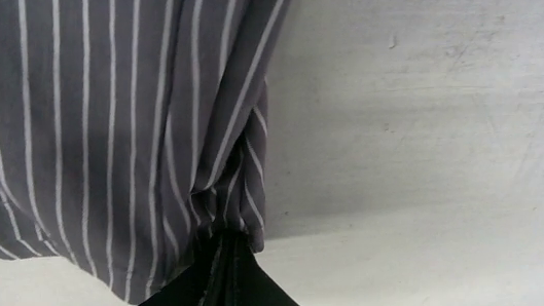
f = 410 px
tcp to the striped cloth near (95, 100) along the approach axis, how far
0.7 cm
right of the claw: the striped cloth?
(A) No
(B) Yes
A
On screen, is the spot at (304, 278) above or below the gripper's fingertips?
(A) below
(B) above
A
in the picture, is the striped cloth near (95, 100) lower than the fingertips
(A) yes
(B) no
B
